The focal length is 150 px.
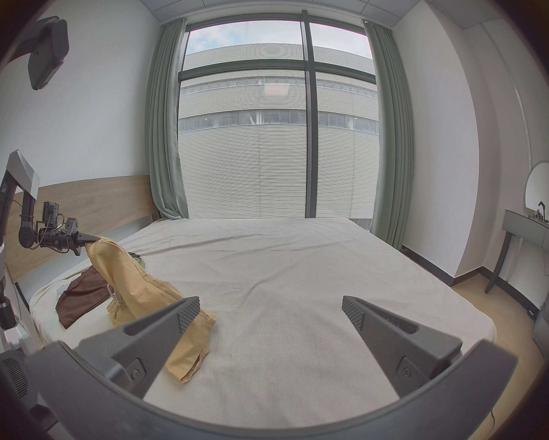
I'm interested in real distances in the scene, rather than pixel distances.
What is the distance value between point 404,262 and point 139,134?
2.315 m

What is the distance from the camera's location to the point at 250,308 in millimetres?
433

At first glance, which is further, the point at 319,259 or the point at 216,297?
the point at 319,259

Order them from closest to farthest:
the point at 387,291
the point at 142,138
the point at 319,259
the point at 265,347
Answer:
the point at 265,347 < the point at 387,291 < the point at 319,259 < the point at 142,138

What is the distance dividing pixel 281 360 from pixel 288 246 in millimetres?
626

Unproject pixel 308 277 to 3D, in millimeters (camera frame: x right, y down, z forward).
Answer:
(135, 229, 585)

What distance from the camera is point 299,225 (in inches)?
48.72

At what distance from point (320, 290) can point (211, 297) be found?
1.253 feet

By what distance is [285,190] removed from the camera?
61.10 inches

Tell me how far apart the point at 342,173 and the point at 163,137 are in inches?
70.82

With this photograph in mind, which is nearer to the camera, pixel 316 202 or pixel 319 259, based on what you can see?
pixel 319 259

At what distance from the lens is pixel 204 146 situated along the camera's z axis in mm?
1365

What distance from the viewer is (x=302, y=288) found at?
0.521 metres

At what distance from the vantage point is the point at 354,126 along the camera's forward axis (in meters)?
1.302

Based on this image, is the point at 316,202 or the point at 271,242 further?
the point at 316,202

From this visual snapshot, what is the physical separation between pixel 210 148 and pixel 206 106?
0.461m

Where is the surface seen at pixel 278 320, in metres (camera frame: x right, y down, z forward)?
(0.012, 0.283, 0.388)

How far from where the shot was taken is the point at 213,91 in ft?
4.029

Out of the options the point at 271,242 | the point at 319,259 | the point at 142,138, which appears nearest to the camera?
the point at 319,259

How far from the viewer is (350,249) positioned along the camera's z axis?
0.808 m

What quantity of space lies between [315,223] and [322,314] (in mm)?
967

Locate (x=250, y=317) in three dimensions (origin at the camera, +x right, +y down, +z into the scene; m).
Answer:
(-0.069, 0.285, 0.398)

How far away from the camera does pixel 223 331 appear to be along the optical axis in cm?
34.8
